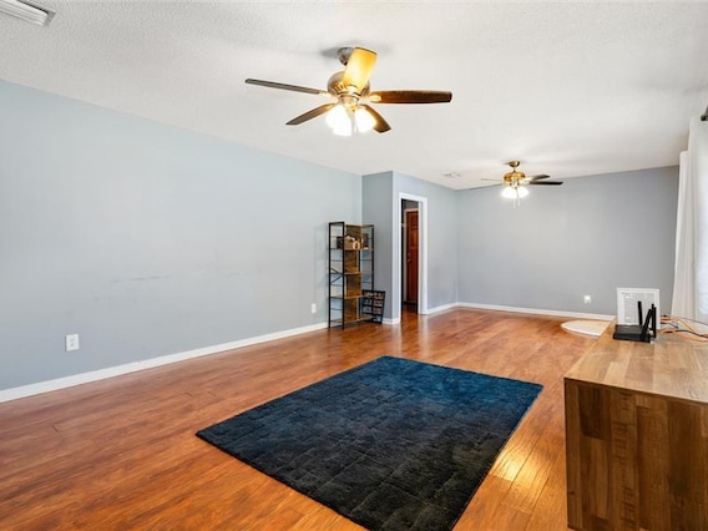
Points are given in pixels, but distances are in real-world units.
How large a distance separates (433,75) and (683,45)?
149 centimetres

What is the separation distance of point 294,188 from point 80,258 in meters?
2.59

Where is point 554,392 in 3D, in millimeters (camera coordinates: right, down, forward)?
(1615, 1022, 2922)

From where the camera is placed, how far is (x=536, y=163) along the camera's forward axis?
5.21m

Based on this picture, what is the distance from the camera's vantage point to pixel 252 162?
4385 millimetres

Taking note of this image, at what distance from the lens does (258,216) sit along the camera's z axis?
446 centimetres

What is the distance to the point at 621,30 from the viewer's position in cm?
208

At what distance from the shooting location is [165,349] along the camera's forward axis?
3.63m

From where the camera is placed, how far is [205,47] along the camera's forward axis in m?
2.27

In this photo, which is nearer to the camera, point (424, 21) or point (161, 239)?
point (424, 21)

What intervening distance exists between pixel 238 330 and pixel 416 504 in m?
3.14

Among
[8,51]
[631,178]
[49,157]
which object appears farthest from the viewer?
[631,178]

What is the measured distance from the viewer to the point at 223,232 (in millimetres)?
4109

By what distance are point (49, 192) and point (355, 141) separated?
116 inches

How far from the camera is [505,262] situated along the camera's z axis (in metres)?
6.88

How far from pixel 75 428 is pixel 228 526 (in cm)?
154

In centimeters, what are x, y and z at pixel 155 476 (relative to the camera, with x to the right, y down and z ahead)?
(-102, 108, 183)

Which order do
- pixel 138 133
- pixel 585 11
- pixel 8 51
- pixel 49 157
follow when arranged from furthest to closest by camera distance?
1. pixel 138 133
2. pixel 49 157
3. pixel 8 51
4. pixel 585 11

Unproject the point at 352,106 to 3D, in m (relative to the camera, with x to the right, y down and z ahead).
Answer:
(-0.01, -1.03, 2.33)

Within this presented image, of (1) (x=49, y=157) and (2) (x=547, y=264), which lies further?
(2) (x=547, y=264)

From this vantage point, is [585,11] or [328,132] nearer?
[585,11]

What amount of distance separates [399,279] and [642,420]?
182 inches

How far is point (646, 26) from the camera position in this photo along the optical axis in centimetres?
204
